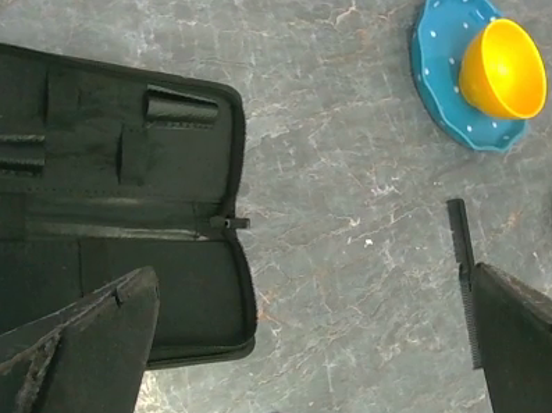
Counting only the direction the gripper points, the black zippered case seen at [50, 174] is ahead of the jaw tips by 0.165 m.
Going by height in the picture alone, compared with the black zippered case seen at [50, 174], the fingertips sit lower.
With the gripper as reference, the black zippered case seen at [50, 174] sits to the left.
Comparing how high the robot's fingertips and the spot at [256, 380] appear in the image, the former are higher.
